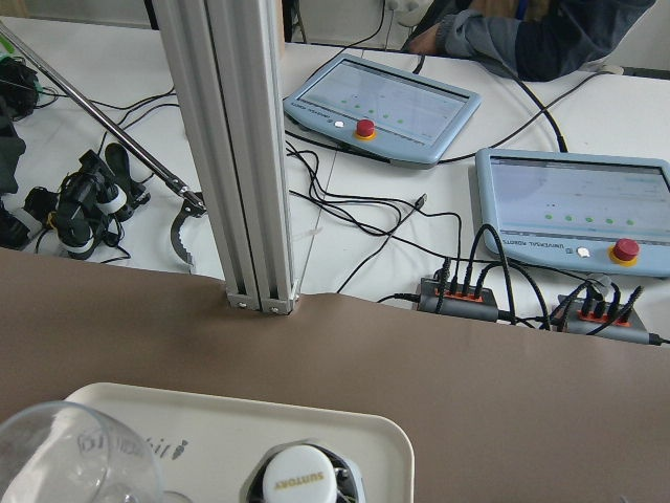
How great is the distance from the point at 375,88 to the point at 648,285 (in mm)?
543

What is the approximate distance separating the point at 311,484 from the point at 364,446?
213 millimetres

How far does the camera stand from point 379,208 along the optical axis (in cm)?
73.5

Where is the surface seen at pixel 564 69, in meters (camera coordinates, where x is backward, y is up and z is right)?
(-0.943, 0.352, 0.446)

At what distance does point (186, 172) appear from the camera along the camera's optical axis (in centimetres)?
78.3

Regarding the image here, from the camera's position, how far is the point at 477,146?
0.830 m

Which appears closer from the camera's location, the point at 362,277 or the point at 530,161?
the point at 362,277

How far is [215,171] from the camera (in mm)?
358

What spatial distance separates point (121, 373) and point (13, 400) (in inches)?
3.69

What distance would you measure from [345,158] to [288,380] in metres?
0.456

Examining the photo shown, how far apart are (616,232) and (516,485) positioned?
0.427 m

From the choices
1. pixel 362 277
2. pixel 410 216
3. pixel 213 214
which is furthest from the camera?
pixel 410 216

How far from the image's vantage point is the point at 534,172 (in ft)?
2.455

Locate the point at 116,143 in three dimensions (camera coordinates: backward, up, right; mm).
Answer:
(-779, 172, -353)

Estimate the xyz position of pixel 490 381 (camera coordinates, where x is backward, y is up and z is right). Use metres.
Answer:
(-0.449, -0.122, 0.143)

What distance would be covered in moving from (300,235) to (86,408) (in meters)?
0.485

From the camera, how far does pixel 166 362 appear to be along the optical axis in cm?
45.5

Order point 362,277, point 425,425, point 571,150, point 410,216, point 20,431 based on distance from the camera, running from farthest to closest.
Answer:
point 571,150, point 410,216, point 362,277, point 425,425, point 20,431

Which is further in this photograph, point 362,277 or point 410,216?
point 410,216

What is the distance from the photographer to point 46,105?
89.4cm

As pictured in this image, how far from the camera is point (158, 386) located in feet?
1.446

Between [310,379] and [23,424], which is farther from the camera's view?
[310,379]

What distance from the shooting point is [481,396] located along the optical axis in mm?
440
